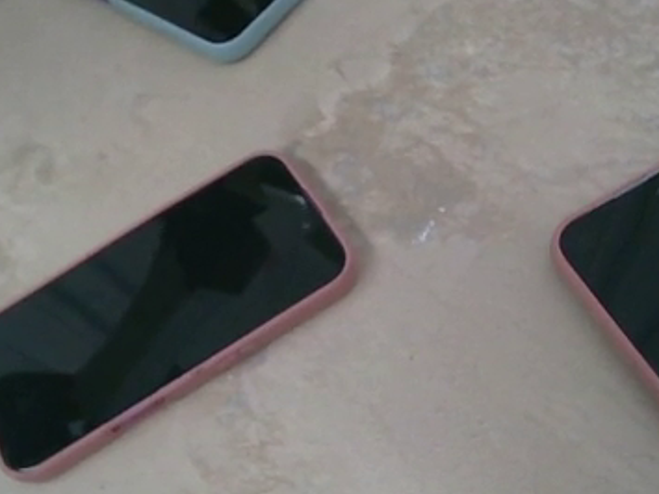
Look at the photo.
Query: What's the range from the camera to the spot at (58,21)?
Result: 38.6 cm
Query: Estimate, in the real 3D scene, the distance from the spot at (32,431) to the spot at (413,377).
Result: 13.9 cm
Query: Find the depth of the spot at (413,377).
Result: 25.2 cm
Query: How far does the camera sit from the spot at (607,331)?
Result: 23.7 cm
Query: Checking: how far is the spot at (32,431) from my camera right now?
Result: 26.1 cm
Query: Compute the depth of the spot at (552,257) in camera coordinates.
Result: 25.4 cm
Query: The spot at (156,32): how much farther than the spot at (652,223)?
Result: 11.7 cm
